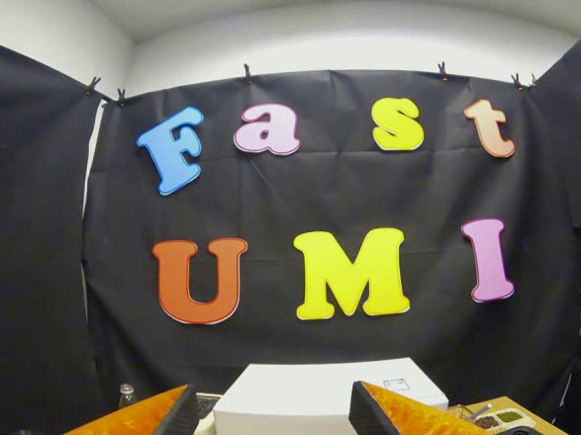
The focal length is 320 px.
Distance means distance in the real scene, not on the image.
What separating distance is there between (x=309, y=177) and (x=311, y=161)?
6.1cm

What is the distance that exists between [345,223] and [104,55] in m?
1.85

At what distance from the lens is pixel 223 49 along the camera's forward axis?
1635 millimetres

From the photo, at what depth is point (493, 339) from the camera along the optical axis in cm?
76.7

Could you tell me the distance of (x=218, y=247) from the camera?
92.7cm

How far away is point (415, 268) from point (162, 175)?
874 millimetres

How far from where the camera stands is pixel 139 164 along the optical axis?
1015mm

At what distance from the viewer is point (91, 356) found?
2.541 ft

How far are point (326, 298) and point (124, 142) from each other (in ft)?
3.08

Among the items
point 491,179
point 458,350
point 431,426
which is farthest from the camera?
point 491,179

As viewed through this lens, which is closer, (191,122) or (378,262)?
(378,262)

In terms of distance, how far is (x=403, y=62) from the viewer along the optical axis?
1123 mm

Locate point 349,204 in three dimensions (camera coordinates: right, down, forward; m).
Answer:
(0.180, -0.048, 0.945)

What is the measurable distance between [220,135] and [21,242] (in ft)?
2.48

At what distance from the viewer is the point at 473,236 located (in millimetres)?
858

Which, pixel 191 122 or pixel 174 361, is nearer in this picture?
pixel 174 361

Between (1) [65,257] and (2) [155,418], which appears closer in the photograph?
(2) [155,418]

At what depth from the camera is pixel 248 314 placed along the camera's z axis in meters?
0.87

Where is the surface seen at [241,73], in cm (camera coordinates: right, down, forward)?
(-19.0, -65.7, 113.4)

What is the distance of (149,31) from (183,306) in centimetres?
215.1

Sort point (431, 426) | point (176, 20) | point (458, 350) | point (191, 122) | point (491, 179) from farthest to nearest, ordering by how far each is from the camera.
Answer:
point (176, 20), point (191, 122), point (491, 179), point (458, 350), point (431, 426)

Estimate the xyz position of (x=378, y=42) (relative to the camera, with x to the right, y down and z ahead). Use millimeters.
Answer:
(408, -934, 1217)

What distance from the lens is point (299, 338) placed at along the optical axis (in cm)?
84.7
